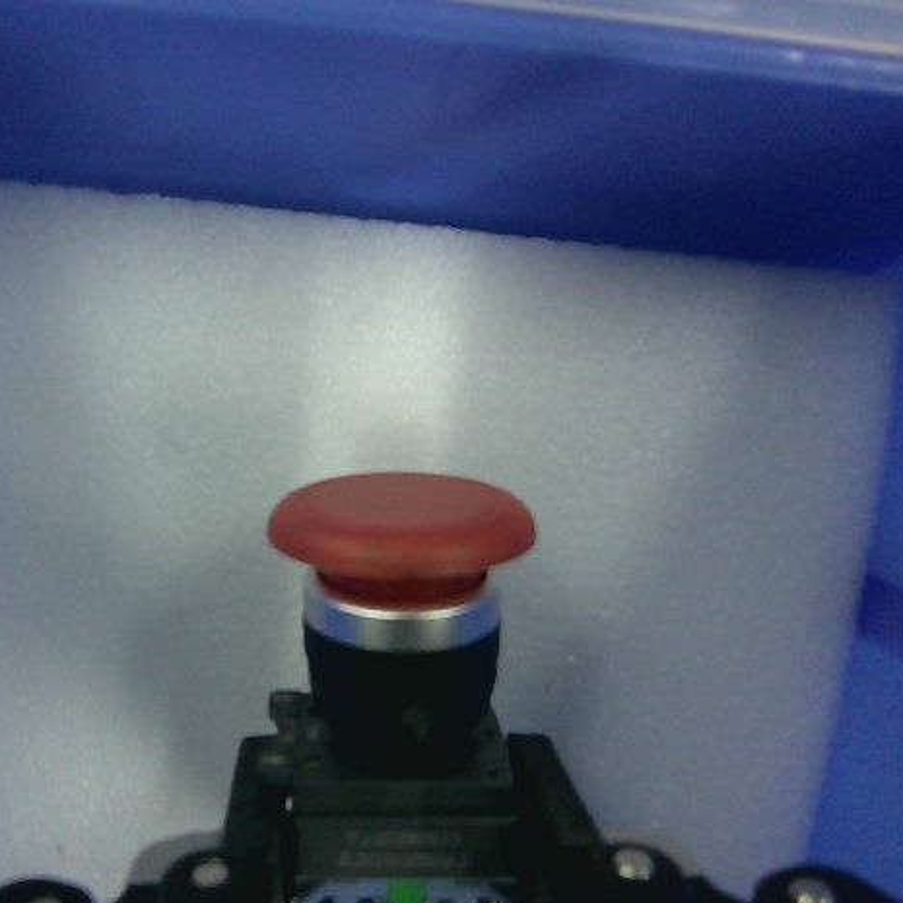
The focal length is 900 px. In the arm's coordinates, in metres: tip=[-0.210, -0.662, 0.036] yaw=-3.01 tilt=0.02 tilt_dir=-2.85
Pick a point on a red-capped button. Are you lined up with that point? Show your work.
Red-capped button: at (391, 538)
Spot straight below the gripper: (394, 791)
Gap right in the image ≈ -0.002 m
Gap up in the image ≈ 0.050 m
Image right, in the arm's axes = (cos(yaw), sin(yaw)) = (cos(-3.01), sin(-3.01)) = (-0.991, -0.131)
Image up, in the arm's axes = (-sin(yaw), cos(yaw)) = (0.131, -0.991)
Move = gap right × image right + gap up × image up = -0.002 × (-0.991, -0.131) + 0.050 × (0.131, -0.991) = (0.009, -0.049) m
Target = tip + move = (-0.210, -0.662) + (0.009, -0.049) = (-0.201, -0.711) m
Distance to move = √(0.009² + (-0.049)²) = 0.050 m
Lined up (within 0.02 m)? 0.050 ≥ 0.02, so no
